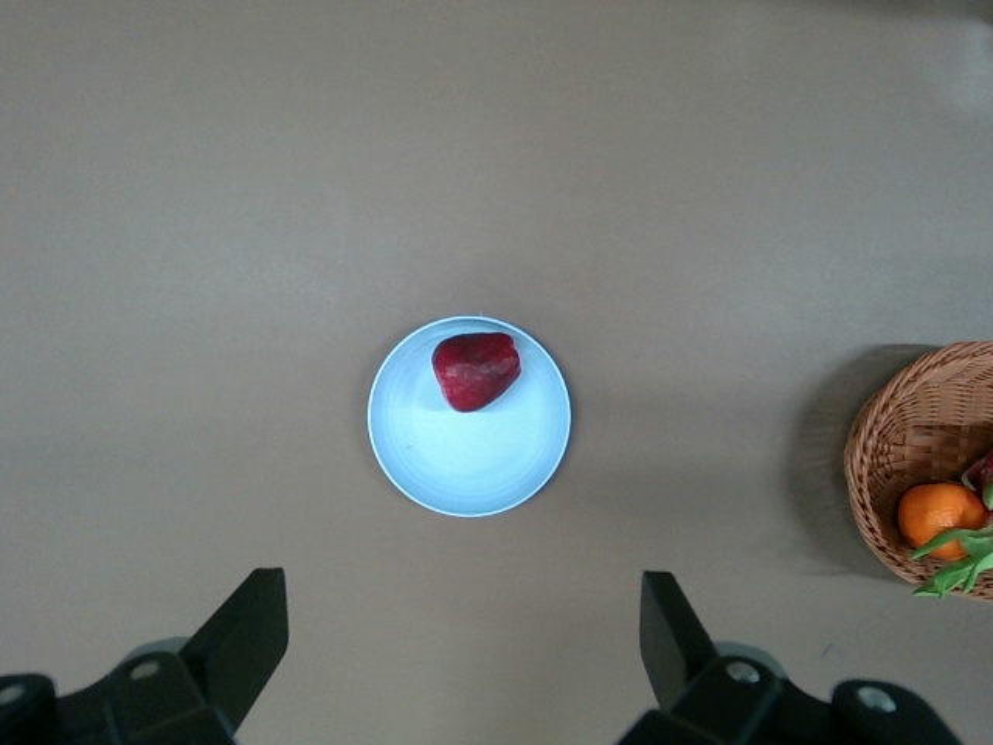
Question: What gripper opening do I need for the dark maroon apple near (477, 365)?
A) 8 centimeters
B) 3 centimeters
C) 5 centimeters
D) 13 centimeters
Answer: A)

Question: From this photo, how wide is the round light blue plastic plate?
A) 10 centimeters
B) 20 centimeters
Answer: B)

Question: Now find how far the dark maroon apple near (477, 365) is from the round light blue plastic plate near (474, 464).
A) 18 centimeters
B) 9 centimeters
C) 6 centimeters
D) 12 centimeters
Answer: D)

